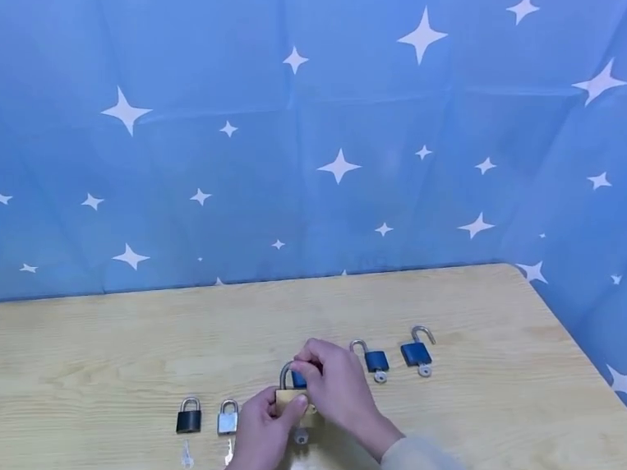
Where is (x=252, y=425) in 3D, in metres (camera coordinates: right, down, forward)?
(-0.068, 0.234, 0.416)

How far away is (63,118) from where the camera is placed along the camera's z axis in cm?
46.0

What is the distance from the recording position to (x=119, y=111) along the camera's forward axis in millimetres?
470

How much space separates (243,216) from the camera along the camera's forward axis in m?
0.620

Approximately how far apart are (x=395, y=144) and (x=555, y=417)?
0.470 meters

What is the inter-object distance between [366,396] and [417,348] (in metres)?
0.211

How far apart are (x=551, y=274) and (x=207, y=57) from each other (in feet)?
2.221

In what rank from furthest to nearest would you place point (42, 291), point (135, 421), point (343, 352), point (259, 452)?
point (42, 291) → point (135, 421) → point (343, 352) → point (259, 452)

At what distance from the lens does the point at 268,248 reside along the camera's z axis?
2.204ft

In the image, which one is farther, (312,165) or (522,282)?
(522,282)

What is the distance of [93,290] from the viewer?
66.6cm

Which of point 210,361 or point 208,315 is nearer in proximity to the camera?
point 210,361

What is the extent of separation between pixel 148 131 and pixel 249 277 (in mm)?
336

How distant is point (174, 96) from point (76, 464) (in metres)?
0.526

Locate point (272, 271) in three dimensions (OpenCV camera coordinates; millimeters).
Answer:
(-77, 75, 712)

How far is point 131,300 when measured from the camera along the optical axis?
0.680 m

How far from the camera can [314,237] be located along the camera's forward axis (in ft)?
2.216

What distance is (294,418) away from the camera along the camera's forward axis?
43.9 cm

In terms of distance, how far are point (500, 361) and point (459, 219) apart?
0.852 ft

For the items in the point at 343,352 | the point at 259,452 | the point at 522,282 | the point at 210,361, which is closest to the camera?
the point at 259,452

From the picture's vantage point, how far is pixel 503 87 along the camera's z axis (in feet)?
1.770

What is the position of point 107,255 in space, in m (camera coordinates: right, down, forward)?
(-0.344, 0.037, 0.624)

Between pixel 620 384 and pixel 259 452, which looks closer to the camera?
pixel 259 452
